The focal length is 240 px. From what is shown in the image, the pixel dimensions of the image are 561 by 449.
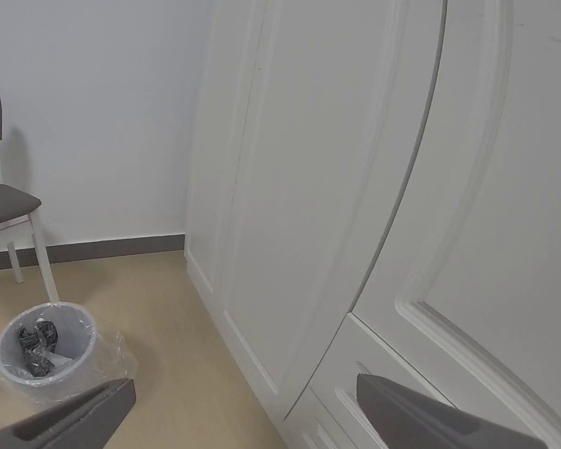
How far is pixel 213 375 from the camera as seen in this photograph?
0.61 m

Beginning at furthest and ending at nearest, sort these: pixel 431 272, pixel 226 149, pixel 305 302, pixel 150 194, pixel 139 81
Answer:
pixel 150 194
pixel 139 81
pixel 226 149
pixel 305 302
pixel 431 272

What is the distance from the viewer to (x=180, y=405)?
48.8 centimetres

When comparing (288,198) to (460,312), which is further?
(288,198)

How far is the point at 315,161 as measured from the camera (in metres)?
0.38

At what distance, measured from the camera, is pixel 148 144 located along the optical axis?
943mm

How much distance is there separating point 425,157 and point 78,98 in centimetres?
111.2

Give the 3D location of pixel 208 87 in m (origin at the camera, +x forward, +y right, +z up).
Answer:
(0.731, -0.221, 0.457)

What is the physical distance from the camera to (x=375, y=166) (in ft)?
0.98

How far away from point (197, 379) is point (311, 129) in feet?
2.25

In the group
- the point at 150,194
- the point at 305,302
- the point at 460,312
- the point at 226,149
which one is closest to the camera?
the point at 460,312

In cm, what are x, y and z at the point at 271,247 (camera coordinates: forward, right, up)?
(48.6, -1.8, -4.5)

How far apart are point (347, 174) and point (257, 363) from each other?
478 millimetres

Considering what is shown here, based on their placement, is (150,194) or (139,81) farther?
(150,194)

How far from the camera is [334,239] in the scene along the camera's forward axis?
355 mm

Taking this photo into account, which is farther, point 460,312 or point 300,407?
point 300,407

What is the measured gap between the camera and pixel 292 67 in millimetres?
411

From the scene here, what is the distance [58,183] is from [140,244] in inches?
18.98

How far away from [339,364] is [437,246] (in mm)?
222

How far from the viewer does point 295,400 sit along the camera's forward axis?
1.368 feet

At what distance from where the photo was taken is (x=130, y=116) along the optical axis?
2.801ft

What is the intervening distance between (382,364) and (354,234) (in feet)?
0.57

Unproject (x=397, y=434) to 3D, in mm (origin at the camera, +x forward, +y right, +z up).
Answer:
(59, 42, -66)
